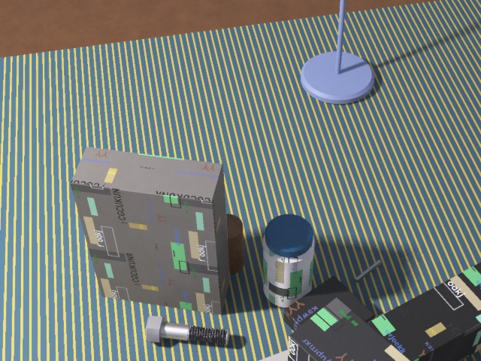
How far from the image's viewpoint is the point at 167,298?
1.01 metres

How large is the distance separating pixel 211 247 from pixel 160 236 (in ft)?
0.20

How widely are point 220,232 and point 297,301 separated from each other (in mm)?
148

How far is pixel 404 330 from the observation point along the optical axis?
905 mm

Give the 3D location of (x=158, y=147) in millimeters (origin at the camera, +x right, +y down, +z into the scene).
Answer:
(-127, -50, 1218)

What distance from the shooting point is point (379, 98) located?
1278mm

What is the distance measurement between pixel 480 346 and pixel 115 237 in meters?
0.46

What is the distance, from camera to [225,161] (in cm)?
119.5

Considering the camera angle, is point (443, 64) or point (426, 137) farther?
point (443, 64)

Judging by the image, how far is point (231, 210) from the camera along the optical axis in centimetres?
113.1

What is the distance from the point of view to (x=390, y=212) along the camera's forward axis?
3.676 feet

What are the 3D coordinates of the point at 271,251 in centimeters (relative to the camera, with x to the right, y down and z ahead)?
(3.7, 8.5, 94.6)

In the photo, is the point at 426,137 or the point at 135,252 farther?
the point at 426,137

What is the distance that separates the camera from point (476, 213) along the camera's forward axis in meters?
1.12

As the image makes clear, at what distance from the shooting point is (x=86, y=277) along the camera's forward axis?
3.477 feet

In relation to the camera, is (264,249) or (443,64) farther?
(443,64)

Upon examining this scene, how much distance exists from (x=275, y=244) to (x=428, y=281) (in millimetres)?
240

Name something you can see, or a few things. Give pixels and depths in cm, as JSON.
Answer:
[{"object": "bolt", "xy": [183, 332], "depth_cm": 97.2}, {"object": "box", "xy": [155, 228], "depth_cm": 90.2}]
